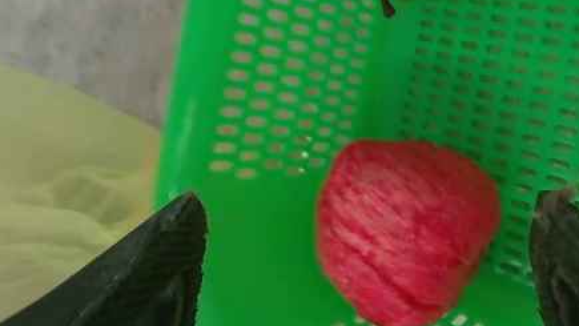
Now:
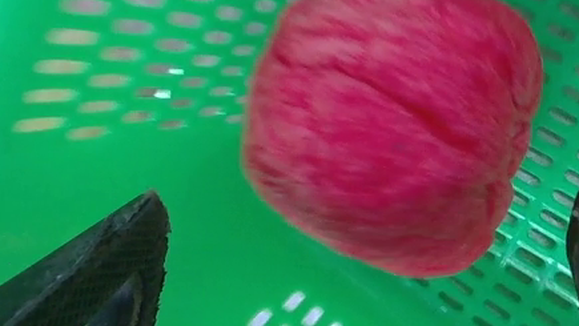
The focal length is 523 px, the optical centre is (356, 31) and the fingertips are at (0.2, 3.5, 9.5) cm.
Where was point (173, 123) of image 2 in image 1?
[293, 169]
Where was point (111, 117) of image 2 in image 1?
[256, 163]
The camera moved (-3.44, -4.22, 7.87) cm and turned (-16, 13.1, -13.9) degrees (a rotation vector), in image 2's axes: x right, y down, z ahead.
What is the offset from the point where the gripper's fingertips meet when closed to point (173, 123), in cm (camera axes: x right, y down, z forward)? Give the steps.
Match in image 1: (293, 169)
Lens distortion: small
Corrected for the turn = (293, 169) rotated by (16, -13.1, 13.9) degrees = (155, -10)
Disparity in y = -10 - 123 = -133 px
Pixels from centre = -10 - 31 = -41 px
Depth = (focal length · move down - pixels from centre · move ahead) / disparity = (523 · (-4.22) - (-41) · 7.87) / (-133) = (-2207.06 - (-322.67)) / (-133) = -1884.39 / (-133) = 14.2 cm
Right of the camera = (x - centre x) · depth / focal length = (173 - 356) · 14.2 / 523 = -5.0 cm
Down from the camera = (y - centre y) · depth / focal length = (123 - 31) · 14.2 / 523 = 2.5 cm
Offset = (right, down, depth) - fingertips = (-5.0, 2.5, 14.2) - (0.2, 3.5, 9.5) = (-5.2, -1.0, 4.7) cm
Would the fingertips close on that exact spot? no
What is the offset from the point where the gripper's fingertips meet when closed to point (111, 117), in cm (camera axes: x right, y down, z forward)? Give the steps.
Match in image 1: (256, 163)
Lens distortion: small
Corrected for the turn = (256, 163) rotated by (16, -13.1, 13.9) degrees = (116, -25)
Disparity in y = -25 - 117 = -142 px
Pixels from centre = -25 - 31 = -56 px
Depth = (focal length · move down - pixels from centre · move ahead) / disparity = (523 · (-4.22) - (-56) · 7.87) / (-142) = (-2207.06 - (-440.72)) / (-142) = -1766.34 / (-142) = 12.4 cm
Right of the camera = (x - centre x) · depth / focal length = (111 - 356) · 12.4 / 523 = -5.8 cm
Down from the camera = (y - centre y) · depth / focal length = (117 - 31) · 12.4 / 523 = 2.0 cm
Offset = (right, down, depth) - fingertips = (-5.8, 2.0, 12.4) - (0.2, 3.5, 9.5) = (-6.0, -1.5, 2.9) cm
Would the fingertips close on that exact spot? no
